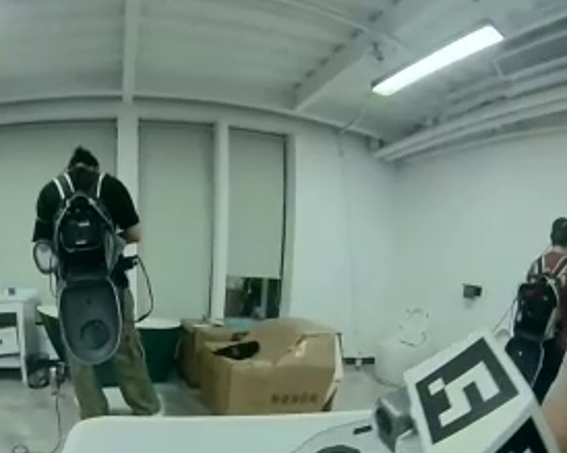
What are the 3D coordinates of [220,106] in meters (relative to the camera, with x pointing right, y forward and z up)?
(-0.620, 3.694, 1.365)

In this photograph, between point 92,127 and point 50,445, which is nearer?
point 50,445

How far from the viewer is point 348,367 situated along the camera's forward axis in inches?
150.93

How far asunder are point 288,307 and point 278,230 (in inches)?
35.48

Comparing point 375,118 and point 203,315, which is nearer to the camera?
point 203,315

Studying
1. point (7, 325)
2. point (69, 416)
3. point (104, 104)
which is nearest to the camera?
point (69, 416)

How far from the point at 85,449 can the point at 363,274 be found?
4.091 m

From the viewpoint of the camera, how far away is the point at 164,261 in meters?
3.236

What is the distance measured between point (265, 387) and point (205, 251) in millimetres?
1868

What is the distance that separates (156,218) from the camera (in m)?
3.259

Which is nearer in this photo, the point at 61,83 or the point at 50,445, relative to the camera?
the point at 50,445

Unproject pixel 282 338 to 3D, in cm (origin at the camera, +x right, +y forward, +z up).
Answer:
(2.6, 229.3, -79.5)

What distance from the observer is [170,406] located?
2.023 m

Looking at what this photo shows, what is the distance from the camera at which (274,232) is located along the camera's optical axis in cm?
391.7

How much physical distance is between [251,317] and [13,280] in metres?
2.747

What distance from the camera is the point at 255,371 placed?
1.950 m

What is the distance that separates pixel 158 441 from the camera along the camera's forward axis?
2.093ft

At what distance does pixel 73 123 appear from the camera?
2.961 m

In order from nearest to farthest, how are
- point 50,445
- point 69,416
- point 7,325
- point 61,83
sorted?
point 50,445, point 69,416, point 7,325, point 61,83

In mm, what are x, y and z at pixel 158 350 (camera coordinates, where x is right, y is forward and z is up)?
(-1063, 2501, -1077)

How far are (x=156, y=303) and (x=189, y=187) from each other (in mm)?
1329

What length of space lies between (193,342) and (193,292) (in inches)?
34.24

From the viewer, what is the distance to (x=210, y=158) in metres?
3.647
